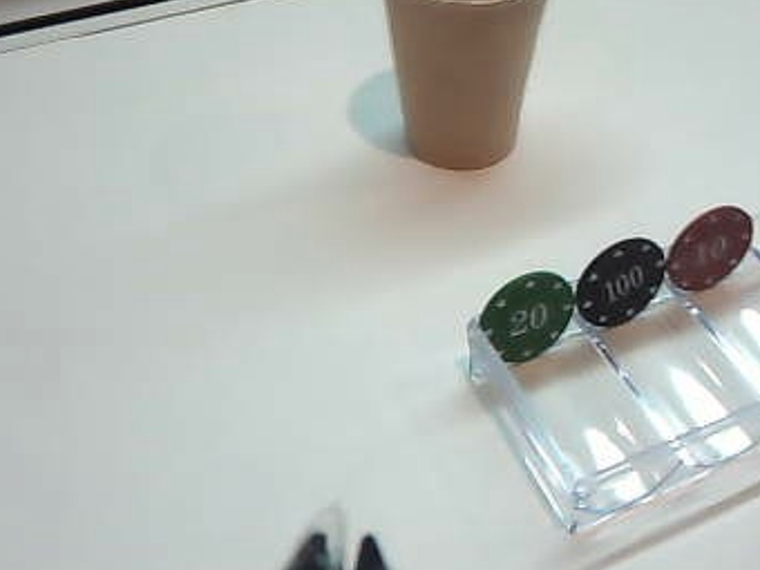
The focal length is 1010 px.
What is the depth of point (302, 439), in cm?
34.8
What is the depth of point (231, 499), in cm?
33.1
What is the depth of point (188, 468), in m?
0.340
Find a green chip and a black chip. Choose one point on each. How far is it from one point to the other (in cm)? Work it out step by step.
Green chip: at (524, 318), depth ~ 35.8 cm
Black chip: at (620, 285), depth ~ 37.3 cm
Gap in the image plane ~ 3.8 cm
Depth gap = 37.3 - 35.8 = 1.5 cm
Straight-line distance = sqrt(gap in the image plane**2 + depth gap**2) = sqrt(3.8**2 + 1.5**2) = 4.1 cm
